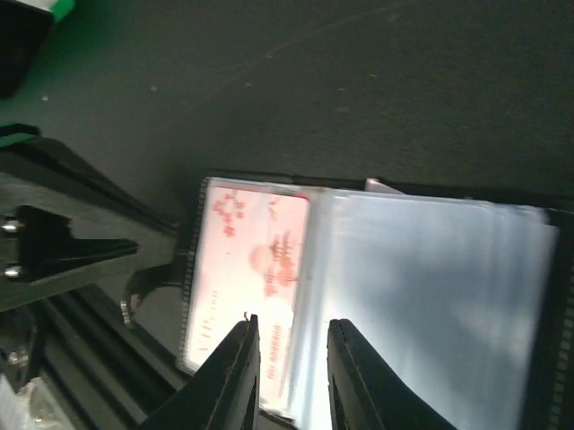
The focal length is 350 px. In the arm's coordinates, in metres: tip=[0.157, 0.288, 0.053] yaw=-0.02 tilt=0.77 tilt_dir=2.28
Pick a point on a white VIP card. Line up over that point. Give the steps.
White VIP card: pixel (252, 236)
Where the gripper would land: (350, 315)
Error right in the image ≈ -0.047 m
Error up in the image ≈ 0.029 m
Image right, in the arm's axes = (cos(yaw), sin(yaw)) = (cos(-0.02), sin(-0.02)) = (1.000, -0.020)
Image up, in the arm's axes = (-sin(yaw), cos(yaw)) = (0.020, 1.000)
Move = error right · image right + error up · image up = -0.047 · (1.000, -0.020) + 0.029 · (0.020, 1.000) = (-0.046, 0.030) m
New position = tip + move = (0.157, 0.288) + (-0.046, 0.030) = (0.111, 0.318) m
Length of the move = √((-0.046)² + 0.030²) = 0.055 m
Already lined up (within 0.02 m)? 0.055 ≥ 0.02, so no
